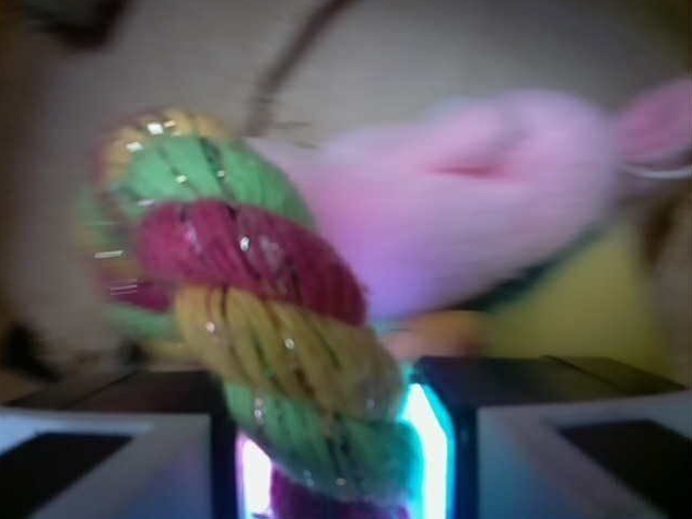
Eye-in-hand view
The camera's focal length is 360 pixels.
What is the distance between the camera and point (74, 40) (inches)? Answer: 4.0 inches
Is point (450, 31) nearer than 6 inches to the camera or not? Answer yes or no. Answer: yes
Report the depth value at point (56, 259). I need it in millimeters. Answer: 108 millimeters
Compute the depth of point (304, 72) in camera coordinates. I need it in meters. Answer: 0.098 meters
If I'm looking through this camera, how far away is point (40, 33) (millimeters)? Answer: 101 millimeters
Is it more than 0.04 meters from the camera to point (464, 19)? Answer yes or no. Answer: yes
